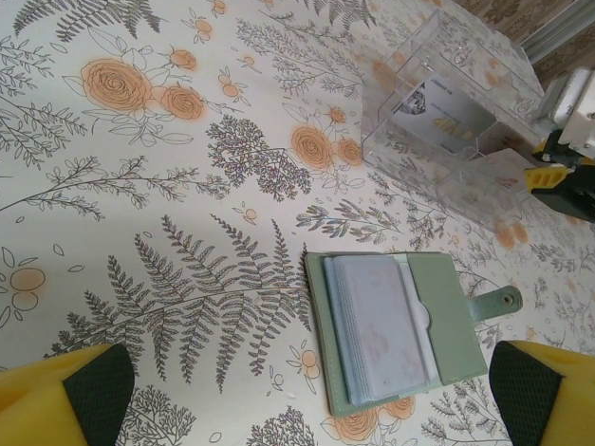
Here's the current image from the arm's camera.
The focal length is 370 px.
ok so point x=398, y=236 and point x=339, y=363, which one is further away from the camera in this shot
point x=398, y=236
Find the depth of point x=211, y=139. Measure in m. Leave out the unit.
0.254
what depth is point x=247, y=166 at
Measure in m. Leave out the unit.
0.262
